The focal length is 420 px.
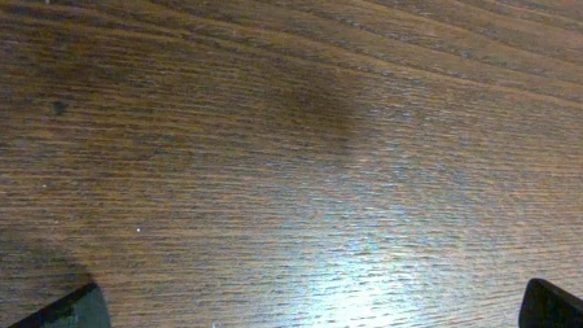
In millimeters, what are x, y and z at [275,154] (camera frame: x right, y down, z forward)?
(-4, -2, 108)

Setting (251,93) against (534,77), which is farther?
(534,77)

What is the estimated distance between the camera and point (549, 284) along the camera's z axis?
8.6 centimetres

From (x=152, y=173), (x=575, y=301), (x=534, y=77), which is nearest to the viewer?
(x=575, y=301)

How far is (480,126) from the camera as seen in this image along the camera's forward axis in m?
0.128

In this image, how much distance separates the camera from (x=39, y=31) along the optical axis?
8.6cm

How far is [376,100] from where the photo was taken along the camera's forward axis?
0.114m

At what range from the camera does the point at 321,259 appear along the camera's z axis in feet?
0.392

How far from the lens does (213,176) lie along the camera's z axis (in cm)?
10.4

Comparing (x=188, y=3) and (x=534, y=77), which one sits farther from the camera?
(x=534, y=77)

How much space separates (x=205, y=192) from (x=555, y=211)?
12.6 centimetres

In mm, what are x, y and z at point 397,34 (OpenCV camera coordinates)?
(28, -35, 111)

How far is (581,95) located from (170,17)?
136 mm

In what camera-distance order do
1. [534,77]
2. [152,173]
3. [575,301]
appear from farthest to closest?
[534,77], [152,173], [575,301]

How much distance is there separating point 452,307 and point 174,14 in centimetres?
12.5

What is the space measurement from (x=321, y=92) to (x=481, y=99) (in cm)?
5.3

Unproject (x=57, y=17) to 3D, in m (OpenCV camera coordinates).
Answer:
(-0.047, -0.029, 0.086)

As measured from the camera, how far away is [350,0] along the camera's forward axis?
10.5cm

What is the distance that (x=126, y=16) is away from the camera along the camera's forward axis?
0.295 feet

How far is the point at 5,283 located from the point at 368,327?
0.097 meters

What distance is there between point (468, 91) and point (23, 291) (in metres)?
0.126

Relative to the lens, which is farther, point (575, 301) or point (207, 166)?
point (207, 166)

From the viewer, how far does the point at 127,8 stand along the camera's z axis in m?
0.090
